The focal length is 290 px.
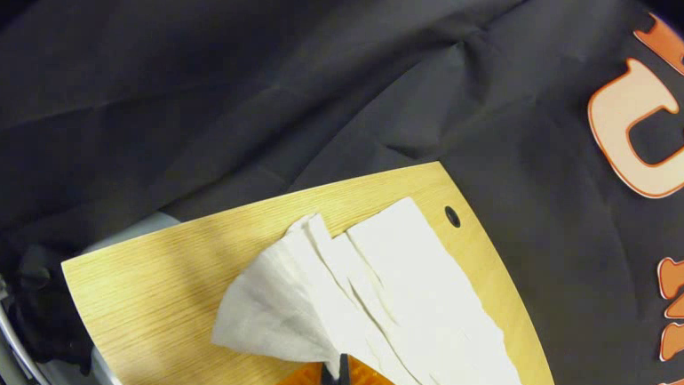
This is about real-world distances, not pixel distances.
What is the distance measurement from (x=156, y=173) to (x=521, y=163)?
88.5 cm

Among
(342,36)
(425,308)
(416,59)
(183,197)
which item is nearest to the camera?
(425,308)

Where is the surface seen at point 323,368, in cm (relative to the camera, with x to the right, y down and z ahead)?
(-0.8, 9.2, 10.8)

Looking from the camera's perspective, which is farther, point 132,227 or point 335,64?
point 132,227

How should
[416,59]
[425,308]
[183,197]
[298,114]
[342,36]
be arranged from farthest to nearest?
[183,197] > [298,114] > [416,59] > [342,36] > [425,308]

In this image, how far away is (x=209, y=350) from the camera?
0.172 m

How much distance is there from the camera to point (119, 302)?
15.2 centimetres

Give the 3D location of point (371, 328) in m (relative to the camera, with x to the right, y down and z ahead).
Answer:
(0.034, 0.170, 0.280)

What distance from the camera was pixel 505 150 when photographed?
60.9 cm

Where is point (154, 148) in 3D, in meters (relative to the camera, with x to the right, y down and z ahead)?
(-0.402, -0.129, 0.516)

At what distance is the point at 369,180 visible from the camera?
1.579 feet

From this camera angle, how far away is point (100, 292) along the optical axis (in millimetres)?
146

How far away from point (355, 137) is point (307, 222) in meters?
0.437

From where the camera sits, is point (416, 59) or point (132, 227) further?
point (132, 227)

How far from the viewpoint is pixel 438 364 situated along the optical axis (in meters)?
0.301

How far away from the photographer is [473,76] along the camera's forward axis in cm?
56.0

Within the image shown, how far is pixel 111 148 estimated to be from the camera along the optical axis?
1.351 ft

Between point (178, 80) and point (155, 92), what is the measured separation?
4.7 cm

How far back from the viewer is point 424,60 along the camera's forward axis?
0.582m

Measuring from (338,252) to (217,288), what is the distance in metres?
0.151

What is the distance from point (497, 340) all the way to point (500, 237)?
0.339m

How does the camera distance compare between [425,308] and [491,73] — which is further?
[491,73]

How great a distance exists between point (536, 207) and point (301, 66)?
65.8 cm
